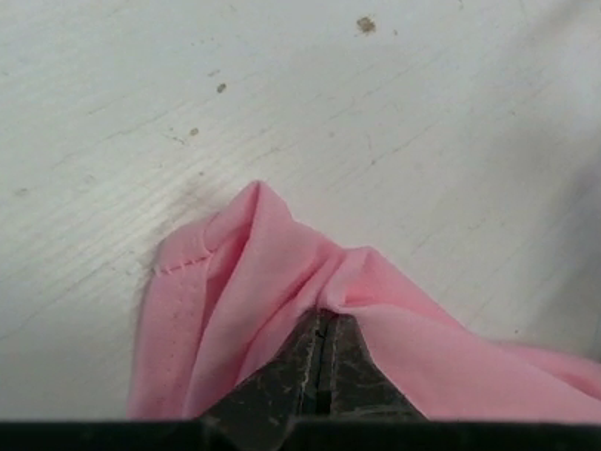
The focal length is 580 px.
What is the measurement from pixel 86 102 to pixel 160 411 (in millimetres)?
76

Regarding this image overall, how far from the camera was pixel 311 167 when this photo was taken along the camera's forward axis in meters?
0.169

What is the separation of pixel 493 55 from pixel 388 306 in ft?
0.352

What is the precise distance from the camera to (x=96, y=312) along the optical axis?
13.8 cm

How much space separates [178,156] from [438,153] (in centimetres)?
8.5

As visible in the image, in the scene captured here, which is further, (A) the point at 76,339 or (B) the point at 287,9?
(B) the point at 287,9

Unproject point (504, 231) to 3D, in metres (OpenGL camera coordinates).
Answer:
(0.071, -0.002, -0.198)

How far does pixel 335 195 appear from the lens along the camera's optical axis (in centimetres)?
17.1

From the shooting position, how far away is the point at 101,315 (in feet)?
0.455

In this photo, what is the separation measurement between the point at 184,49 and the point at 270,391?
0.102m

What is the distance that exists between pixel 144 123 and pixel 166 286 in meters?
0.041

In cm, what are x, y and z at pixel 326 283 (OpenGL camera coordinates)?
(0.7, -1.6, -15.6)

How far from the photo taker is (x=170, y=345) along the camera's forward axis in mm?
141

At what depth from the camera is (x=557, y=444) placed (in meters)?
0.032

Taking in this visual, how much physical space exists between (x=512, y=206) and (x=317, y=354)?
0.120m

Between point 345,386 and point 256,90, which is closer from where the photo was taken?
point 345,386

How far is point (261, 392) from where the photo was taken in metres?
0.091

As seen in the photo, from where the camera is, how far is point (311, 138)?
0.171 m

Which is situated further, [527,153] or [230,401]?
[527,153]

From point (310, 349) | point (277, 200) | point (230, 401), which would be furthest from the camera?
point (277, 200)

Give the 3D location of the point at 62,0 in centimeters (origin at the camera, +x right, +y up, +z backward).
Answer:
(-5.7, 5.4, -14.7)

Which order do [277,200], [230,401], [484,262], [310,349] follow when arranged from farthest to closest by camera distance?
[484,262] > [277,200] > [310,349] > [230,401]

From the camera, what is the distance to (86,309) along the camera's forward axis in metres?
0.138
